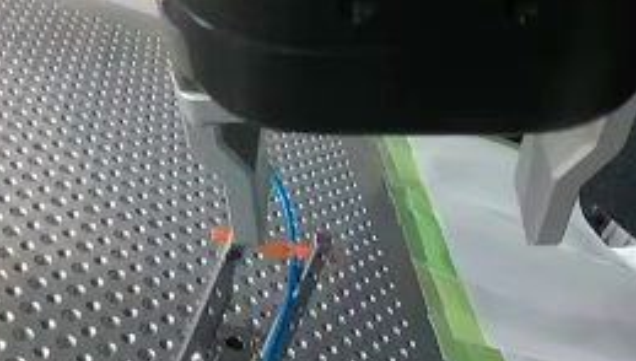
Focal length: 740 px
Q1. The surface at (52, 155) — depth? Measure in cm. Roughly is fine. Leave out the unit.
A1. 51

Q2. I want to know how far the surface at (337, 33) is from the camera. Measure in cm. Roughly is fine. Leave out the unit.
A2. 8

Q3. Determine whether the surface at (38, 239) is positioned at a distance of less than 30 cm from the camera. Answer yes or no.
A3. No

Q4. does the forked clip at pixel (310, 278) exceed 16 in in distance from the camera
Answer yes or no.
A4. No

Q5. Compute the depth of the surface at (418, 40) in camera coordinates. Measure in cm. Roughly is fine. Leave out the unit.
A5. 8

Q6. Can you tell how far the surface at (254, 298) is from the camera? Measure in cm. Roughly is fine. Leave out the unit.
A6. 46

